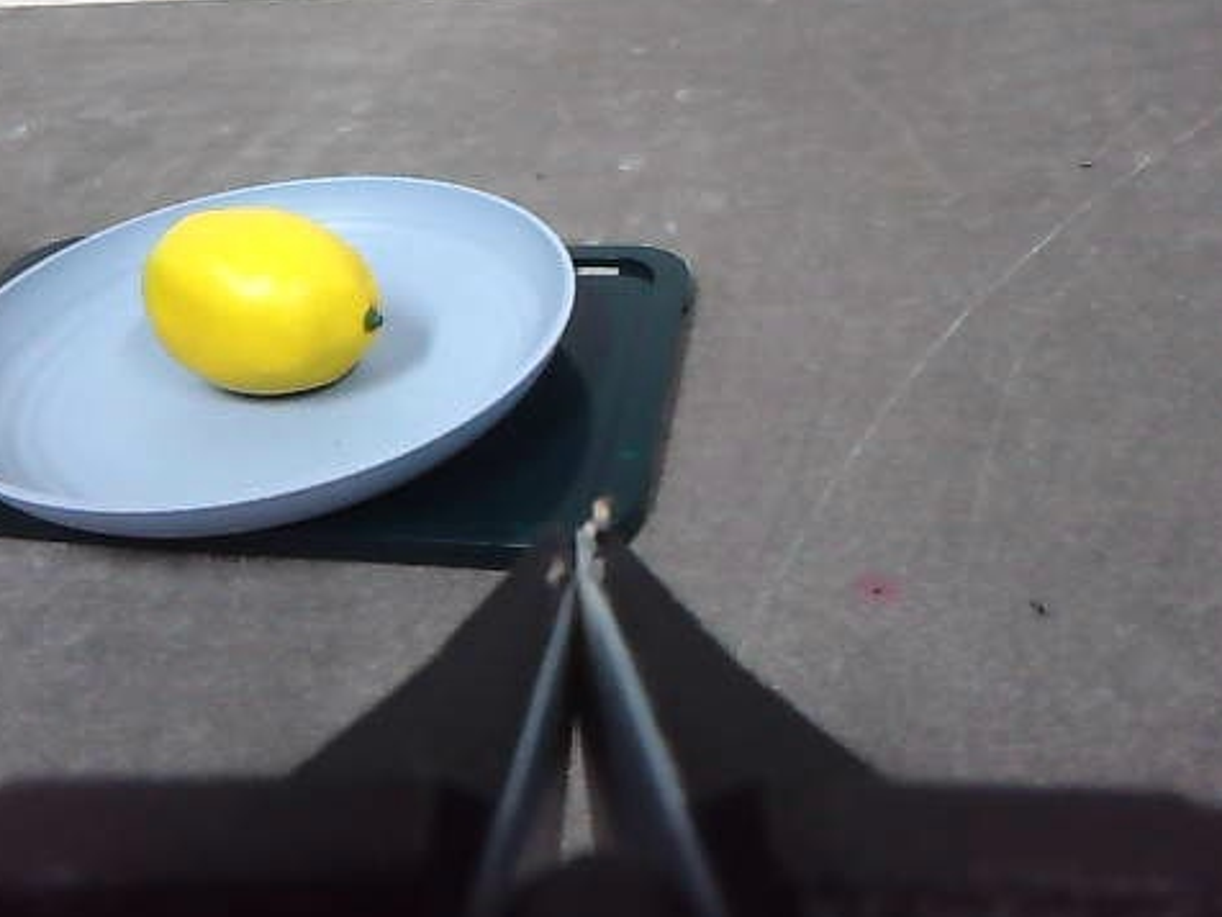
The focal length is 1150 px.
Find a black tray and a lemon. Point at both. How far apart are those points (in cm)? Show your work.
Black tray: at (584, 437), depth: about 34.1 cm
Lemon: at (263, 299), depth: about 33.7 cm
Difference across the image: about 10.2 cm
Depth difference = 34.1 - 33.7 = 0.4 cm
Total distance = sqrt(difference across the image^2 + depth difference^2) = sqrt(10.2^2 + 0.4^2) = 10.2 cm
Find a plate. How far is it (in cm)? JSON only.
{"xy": [52, 401], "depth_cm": 37.2}
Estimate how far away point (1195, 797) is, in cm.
23.6
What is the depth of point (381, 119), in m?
0.588
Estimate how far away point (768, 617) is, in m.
0.284
